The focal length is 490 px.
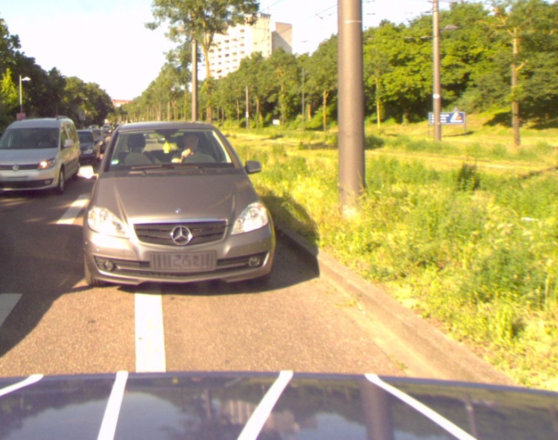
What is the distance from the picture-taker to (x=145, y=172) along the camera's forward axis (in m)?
5.73

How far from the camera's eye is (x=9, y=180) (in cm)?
916

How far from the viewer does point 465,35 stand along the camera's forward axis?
51187mm

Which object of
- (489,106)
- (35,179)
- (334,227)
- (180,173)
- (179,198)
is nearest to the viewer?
(179,198)

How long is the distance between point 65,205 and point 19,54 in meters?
49.2

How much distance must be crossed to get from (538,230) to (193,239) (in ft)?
14.2

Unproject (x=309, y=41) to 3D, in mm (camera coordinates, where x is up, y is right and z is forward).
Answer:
(8852, 1396, 24790)

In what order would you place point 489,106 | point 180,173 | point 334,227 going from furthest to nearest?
point 489,106 → point 334,227 → point 180,173

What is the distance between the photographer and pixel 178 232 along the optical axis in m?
4.20

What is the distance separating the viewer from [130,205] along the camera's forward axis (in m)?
4.40

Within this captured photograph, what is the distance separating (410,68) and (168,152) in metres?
50.1

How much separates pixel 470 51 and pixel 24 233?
5281 cm

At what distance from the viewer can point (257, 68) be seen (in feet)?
191

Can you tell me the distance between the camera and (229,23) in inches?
670

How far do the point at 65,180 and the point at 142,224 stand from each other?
7.55 meters

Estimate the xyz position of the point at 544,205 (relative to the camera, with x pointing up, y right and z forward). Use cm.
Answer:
(31, 355, 862)

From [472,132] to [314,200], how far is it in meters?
41.6

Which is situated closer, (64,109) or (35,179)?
(35,179)

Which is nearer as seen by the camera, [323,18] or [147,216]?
[147,216]

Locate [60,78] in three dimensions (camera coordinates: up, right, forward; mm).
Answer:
(17597, -27584, 55851)

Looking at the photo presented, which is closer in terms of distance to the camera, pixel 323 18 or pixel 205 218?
pixel 205 218

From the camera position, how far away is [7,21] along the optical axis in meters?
46.4

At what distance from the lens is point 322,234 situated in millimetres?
6230
